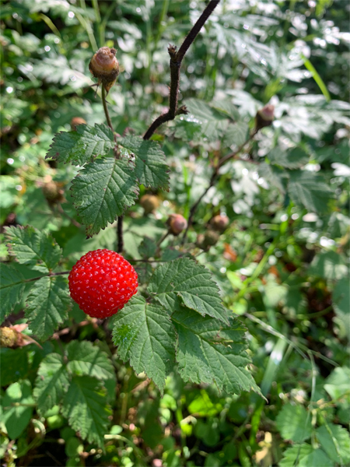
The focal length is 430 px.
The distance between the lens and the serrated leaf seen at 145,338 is fourteen centimetres.
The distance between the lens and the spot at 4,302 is fifteen centimetres.
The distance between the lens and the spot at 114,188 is fourteen centimetres.
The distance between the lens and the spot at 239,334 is sixteen centimetres.
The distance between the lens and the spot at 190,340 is fifteen centimetres.
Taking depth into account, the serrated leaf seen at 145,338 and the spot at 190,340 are two centimetres apart.
